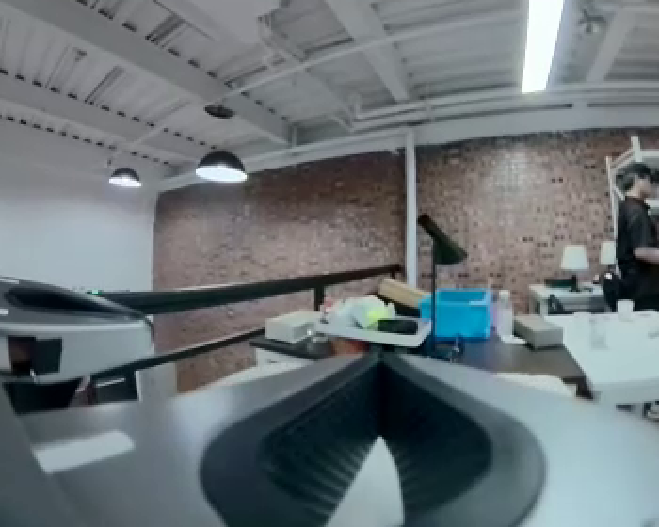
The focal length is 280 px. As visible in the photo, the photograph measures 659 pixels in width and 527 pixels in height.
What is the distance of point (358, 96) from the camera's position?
2.84 metres

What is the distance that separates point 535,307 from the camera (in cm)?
232.9

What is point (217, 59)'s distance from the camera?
93.70 inches

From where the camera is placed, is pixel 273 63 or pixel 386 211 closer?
pixel 273 63

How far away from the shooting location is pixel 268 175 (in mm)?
4241

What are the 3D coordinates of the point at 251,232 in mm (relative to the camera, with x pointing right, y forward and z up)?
(-1221, 4404, 464)

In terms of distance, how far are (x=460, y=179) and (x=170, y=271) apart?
18.583 ft

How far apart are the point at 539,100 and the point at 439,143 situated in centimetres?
118.7

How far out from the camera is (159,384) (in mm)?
5506

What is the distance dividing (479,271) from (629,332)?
2002mm

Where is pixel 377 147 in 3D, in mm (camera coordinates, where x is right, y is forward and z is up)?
(568, 3249, 1421)

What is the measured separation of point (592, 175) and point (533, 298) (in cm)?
140.8

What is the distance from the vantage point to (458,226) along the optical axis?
2784 millimetres

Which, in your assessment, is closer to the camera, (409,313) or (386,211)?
(409,313)

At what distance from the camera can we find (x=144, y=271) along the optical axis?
5.92 meters

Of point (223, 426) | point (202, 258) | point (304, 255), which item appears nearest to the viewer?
point (223, 426)

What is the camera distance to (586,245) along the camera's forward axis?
6.842 ft

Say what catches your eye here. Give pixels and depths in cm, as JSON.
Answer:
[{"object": "blue box", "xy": [462, 313], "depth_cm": 107.7}, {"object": "person", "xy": [641, 230], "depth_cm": 105.1}]
